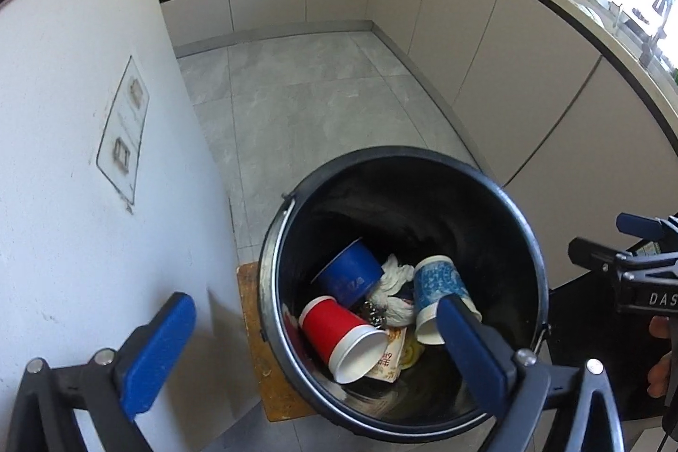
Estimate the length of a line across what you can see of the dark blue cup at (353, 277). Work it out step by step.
True span ≈ 5.7 cm
Opposite edges: (334, 257), (368, 292)
Apparent span = √((368 - 334)² + (292 - 257)²) = 49 px
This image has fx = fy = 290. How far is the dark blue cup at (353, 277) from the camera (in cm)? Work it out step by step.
Distance = focal length · true span / apparent span = 290 · 5.7 / 49 = 33.7 cm
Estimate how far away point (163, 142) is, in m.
0.383
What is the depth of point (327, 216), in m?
0.302
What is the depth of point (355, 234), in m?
0.354
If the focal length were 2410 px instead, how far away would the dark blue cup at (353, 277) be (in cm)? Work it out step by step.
Distance = focal length · true span / apparent span = 2410 · 5.7 / 49 = 280.3 cm
